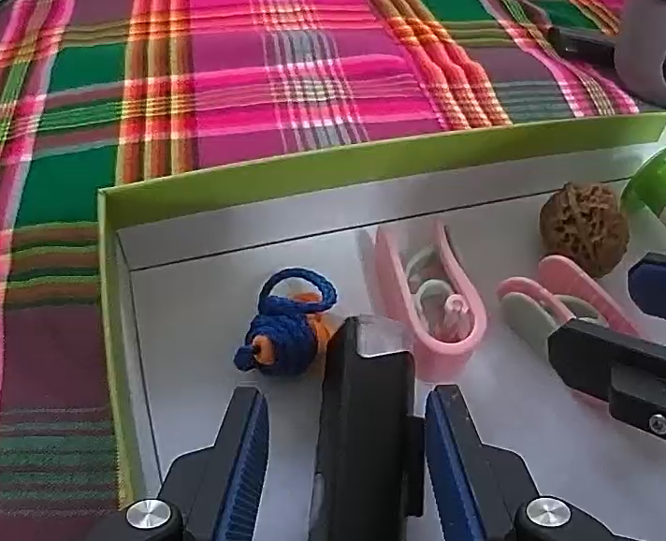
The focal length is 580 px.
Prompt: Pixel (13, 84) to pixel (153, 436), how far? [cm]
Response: It's about 18.4 centimetres.

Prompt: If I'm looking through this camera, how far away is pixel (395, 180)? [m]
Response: About 0.172 metres.

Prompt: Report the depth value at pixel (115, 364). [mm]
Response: Estimated at 116 millimetres.

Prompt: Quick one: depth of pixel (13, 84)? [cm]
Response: Looks like 22.6 centimetres.

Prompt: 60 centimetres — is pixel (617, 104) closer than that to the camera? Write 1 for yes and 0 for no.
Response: 1

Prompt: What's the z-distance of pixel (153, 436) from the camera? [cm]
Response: Pixel (153, 436) sits about 13.8 centimetres away.

